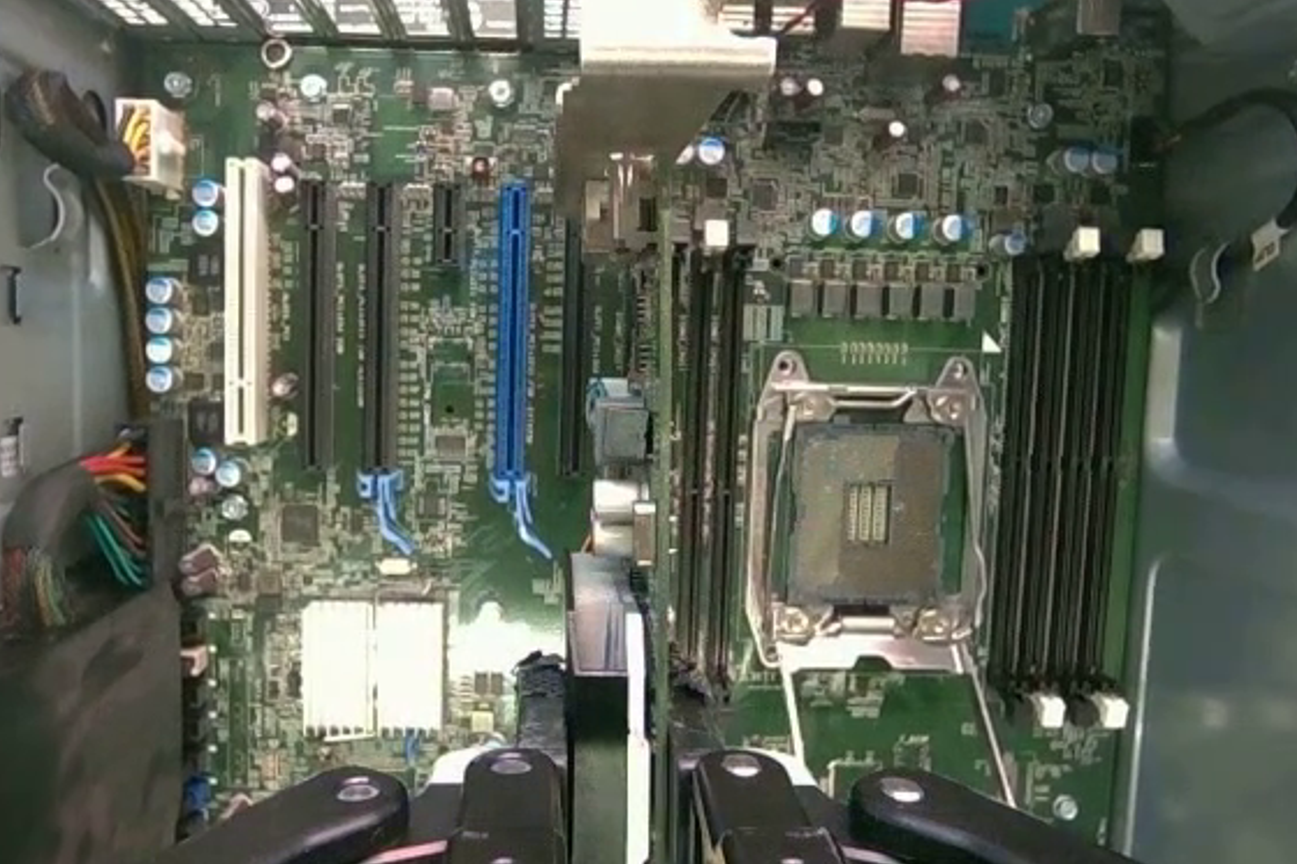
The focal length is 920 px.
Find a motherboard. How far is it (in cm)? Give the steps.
Pixel: (411, 371)
Edges: (188, 428), (1138, 428)
Apparent size = 1138 − 188 = 950 px
True size ≈ 30.6 cm
Depth = focal length × true size ÷ apparent size = 920 × 30.6 ÷ 950 = 29.6 cm
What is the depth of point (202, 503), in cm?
28.9
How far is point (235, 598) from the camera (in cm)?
29.3
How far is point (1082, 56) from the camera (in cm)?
28.6
